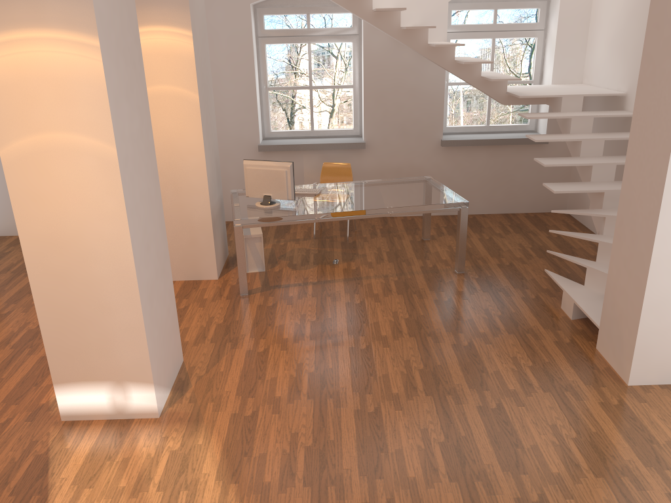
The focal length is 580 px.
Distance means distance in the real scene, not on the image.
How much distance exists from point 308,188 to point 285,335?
74.4 inches

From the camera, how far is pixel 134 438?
11.7ft

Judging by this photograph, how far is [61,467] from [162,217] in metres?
1.66

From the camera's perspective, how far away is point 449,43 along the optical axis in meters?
6.10

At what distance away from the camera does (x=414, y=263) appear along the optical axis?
6118 mm

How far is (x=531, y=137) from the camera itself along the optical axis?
572 centimetres

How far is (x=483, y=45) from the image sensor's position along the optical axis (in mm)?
8906

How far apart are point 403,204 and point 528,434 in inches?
102

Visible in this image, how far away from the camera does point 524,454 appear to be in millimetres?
3366

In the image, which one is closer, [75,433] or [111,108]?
[111,108]

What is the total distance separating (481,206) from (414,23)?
2.45 m

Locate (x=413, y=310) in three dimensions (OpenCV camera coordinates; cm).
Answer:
(69, 52, 510)

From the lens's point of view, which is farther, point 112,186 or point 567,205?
point 567,205

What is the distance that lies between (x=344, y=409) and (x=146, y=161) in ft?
6.67

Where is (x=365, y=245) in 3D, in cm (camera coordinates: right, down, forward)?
(34, -6, 665)

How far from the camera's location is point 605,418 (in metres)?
3.66

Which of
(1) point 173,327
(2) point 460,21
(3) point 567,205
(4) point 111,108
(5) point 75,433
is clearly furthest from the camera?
(2) point 460,21

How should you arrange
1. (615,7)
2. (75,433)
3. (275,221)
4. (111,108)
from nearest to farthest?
(111,108) → (75,433) → (275,221) → (615,7)

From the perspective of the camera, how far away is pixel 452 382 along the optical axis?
4.06 m

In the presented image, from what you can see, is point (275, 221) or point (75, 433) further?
point (275, 221)

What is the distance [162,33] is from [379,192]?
2506mm

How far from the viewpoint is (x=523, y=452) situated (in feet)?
11.1

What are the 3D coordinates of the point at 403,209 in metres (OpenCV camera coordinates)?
(0.65, -0.40, 5.48)
